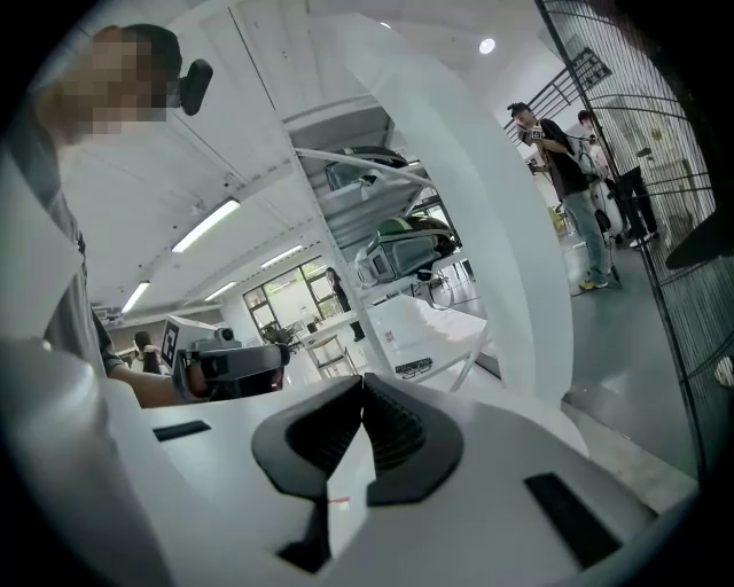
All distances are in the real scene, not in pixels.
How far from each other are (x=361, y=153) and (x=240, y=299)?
211.11 inches

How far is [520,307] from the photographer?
0.42m

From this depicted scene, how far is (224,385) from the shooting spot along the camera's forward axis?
15.5 cm

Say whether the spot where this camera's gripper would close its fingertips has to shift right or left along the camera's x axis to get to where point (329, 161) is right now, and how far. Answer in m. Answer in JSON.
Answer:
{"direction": "left", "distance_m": 0.163}

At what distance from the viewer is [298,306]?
14.717 feet

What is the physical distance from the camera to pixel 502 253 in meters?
0.42

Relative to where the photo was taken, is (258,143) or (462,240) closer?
(462,240)

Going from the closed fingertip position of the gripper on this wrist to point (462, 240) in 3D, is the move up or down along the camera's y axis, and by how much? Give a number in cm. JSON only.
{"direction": "up", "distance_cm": 23.1}

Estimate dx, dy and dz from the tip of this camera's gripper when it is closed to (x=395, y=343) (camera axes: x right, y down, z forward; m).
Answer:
(0.173, 0.272, 0.894)

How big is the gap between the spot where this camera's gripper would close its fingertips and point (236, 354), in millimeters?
134

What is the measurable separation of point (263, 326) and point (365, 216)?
471.8 centimetres

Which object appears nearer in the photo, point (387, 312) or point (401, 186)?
point (401, 186)

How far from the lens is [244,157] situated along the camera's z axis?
4.754 ft

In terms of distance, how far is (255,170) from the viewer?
1.71 metres

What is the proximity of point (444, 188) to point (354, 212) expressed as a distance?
52.1 centimetres

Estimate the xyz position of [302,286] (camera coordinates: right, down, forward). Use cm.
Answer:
(-176.0, -8.3, 451.1)

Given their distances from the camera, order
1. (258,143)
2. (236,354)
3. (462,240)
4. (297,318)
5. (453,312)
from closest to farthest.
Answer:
(236,354)
(462,240)
(453,312)
(258,143)
(297,318)

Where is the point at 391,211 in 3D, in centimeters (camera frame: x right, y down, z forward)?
(17.0, -54.4, 114.8)

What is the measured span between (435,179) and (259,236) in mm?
3900

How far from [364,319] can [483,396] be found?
1.456ft

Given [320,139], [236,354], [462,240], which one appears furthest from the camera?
[320,139]

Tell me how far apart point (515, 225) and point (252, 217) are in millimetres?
3492

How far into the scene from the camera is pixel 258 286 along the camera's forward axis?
4439mm

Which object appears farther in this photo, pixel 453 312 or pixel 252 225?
pixel 252 225

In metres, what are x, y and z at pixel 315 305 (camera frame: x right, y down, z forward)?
(-1.377, 0.441, 4.520)

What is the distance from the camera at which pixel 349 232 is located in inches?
47.42

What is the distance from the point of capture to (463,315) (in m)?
1.03
